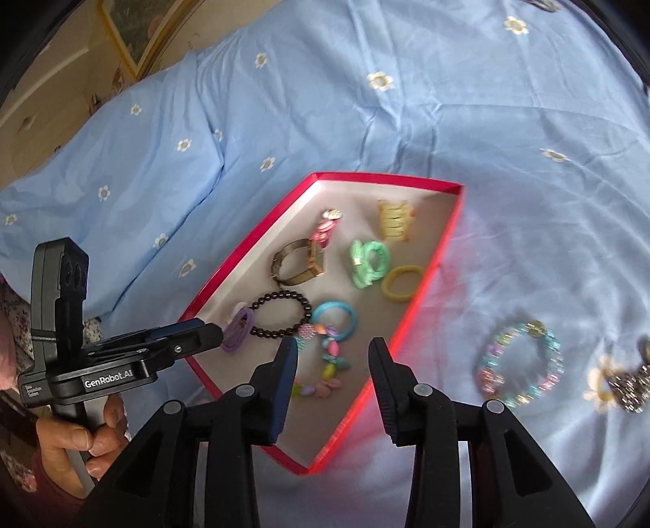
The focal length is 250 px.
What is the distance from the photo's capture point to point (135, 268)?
0.511 m

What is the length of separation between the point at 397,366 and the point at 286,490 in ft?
0.422

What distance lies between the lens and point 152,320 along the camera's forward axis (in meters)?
0.366

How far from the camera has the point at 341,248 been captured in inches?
10.26

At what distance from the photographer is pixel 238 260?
0.285 m

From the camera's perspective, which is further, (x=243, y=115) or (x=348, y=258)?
(x=243, y=115)

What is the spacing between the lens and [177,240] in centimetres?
53.2

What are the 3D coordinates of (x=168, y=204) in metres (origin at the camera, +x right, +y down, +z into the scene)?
(-0.454, -0.207, 0.574)

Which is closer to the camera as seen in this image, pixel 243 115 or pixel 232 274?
pixel 232 274

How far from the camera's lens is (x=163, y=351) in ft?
0.414

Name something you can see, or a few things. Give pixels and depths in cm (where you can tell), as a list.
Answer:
- blue flowered bedspread [446, 102]: 32.3 cm
- pastel bead bracelet [519, 361]
- red-rimmed box [414, 308]: 16.0 cm

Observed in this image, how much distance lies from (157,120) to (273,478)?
96.2 cm

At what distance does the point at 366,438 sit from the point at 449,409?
3.76 inches

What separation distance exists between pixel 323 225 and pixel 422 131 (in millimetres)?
274

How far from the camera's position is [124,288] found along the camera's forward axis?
1.620 ft

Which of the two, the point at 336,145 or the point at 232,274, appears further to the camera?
the point at 336,145

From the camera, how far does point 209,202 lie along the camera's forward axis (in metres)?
0.605

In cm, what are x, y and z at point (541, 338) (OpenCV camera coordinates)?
(14.9, 4.3, 12.5)
